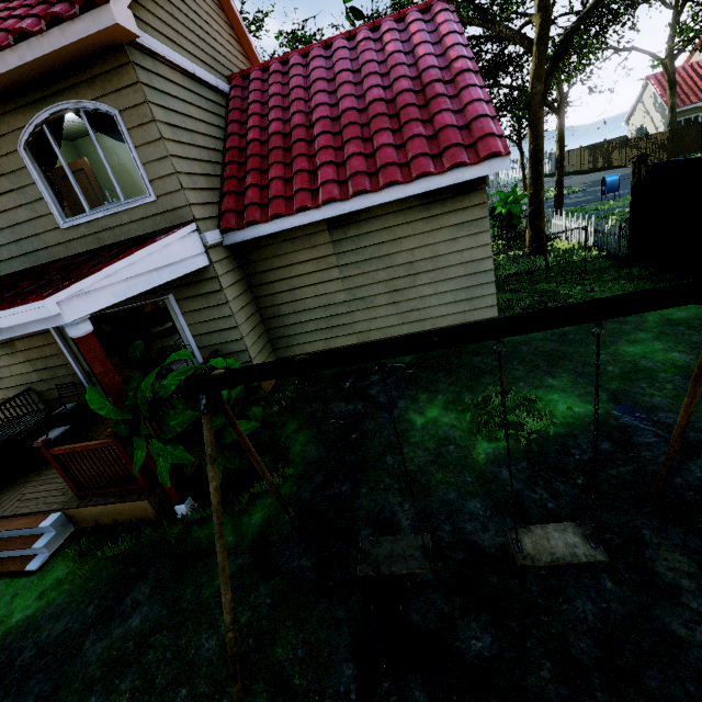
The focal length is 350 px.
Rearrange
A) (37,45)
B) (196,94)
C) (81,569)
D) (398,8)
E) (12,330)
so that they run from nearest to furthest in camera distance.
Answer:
1. (12,330)
2. (81,569)
3. (37,45)
4. (196,94)
5. (398,8)

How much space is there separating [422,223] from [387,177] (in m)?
1.16

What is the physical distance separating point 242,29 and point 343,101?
5265 mm

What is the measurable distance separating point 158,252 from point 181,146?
2.34m

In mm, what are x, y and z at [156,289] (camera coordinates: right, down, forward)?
(-3681, -1172, 6637)

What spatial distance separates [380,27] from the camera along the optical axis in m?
7.74

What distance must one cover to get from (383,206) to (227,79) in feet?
18.2

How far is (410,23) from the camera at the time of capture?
742 cm

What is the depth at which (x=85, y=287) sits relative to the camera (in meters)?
3.80

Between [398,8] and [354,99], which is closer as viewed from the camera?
[354,99]

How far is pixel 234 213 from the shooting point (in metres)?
6.70

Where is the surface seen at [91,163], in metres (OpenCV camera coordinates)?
(-6.43, -4.64, 8.70)

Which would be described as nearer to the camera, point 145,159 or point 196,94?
point 145,159

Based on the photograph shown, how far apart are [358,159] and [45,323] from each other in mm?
5302

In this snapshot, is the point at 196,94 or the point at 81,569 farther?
the point at 196,94

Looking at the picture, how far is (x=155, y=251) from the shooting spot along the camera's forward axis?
16.3 ft

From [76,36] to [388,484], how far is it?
7.20 m

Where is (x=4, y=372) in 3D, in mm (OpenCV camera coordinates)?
(-7772, 480, 7883)

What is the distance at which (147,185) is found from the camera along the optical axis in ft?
19.3

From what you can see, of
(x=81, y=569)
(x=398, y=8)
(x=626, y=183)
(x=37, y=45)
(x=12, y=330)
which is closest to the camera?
(x=12, y=330)

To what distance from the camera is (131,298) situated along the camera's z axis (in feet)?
22.3

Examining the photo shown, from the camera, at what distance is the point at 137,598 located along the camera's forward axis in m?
3.80

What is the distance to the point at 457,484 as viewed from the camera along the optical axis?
161 inches
